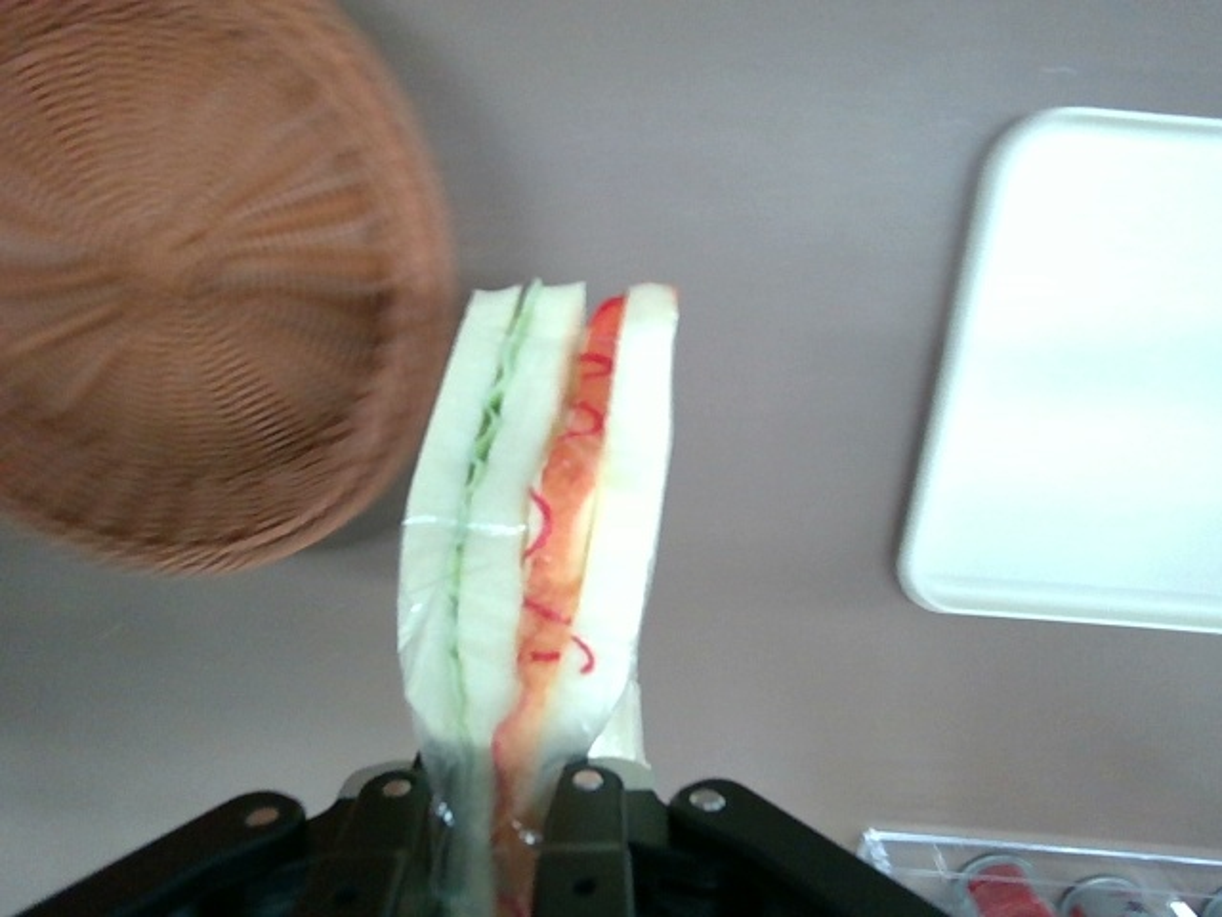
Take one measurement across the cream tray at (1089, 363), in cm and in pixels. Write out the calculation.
Physical size ≈ 27.6 cm
Edge pixels: (1057, 619), (1096, 109)
Size in the image = √((1096 - 1057)² + (619 - 109)²) = 511 px
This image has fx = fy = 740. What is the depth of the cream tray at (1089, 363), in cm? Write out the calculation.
Distance = focal length · physical size / size in the image = 740 · 27.6 / 511 = 40.0 cm
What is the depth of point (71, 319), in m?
0.378
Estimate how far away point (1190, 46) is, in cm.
34.4
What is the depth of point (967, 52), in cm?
34.6
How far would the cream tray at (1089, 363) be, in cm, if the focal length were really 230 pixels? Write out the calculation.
Distance = focal length · physical size / size in the image = 230 · 27.6 / 511 = 12.4 cm
